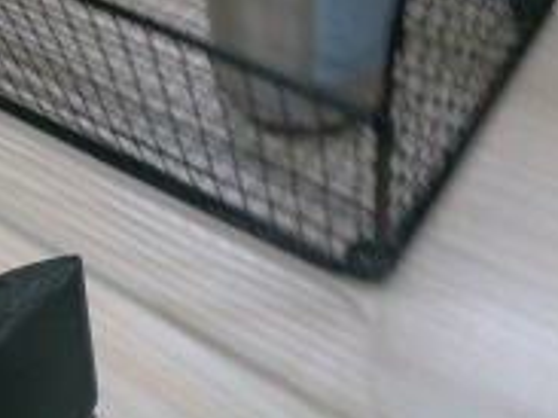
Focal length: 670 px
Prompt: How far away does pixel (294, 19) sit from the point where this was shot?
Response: 10.1 inches

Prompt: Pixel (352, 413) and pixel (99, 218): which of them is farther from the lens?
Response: pixel (99, 218)

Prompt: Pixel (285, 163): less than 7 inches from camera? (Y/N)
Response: N

